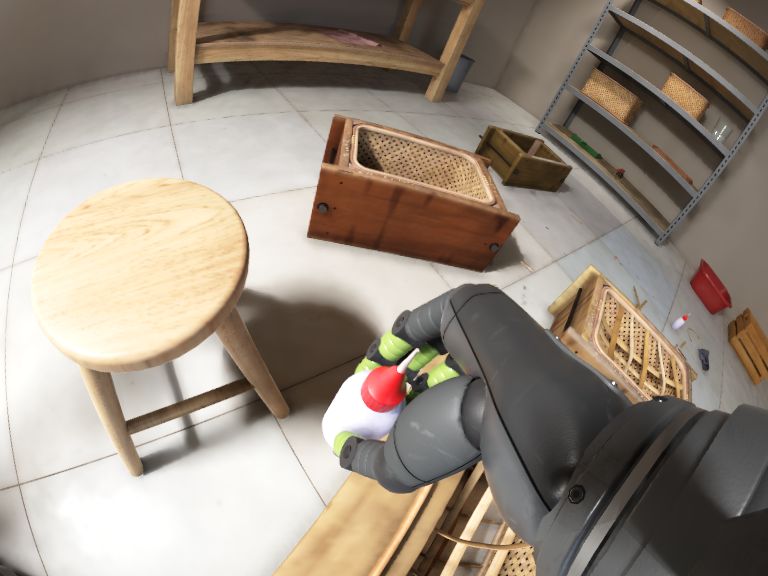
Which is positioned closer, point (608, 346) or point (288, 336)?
point (288, 336)

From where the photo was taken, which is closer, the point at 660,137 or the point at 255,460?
the point at 255,460

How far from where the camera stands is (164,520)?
34.7cm

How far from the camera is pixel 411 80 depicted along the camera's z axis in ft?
6.49

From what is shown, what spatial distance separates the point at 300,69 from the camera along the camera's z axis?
1.57m

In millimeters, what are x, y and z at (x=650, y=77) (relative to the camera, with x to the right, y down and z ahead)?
(1935, -1529, 1614)

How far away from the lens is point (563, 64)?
2.12 metres

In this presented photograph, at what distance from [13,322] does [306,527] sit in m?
0.70

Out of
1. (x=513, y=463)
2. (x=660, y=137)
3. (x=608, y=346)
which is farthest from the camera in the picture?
(x=660, y=137)

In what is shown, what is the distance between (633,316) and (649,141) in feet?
6.82

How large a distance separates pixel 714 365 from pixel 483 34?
9.043 ft

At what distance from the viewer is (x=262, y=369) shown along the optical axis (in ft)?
1.35

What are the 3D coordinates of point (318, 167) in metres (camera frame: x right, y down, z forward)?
(-0.199, -0.366, 0.985)

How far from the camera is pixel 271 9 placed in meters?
1.31

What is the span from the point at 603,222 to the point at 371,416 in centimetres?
181.6

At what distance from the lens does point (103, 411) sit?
27.3cm

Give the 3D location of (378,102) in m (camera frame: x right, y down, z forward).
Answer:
(-0.027, -0.903, 1.502)

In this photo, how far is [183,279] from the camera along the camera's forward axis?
0.28 metres

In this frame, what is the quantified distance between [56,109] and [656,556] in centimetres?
182.0

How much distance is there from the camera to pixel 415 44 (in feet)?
6.46

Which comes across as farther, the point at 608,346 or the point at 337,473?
the point at 608,346

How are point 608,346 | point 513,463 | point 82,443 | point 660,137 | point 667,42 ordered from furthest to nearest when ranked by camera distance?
1. point 660,137
2. point 667,42
3. point 608,346
4. point 82,443
5. point 513,463

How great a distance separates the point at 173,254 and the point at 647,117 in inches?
112.76
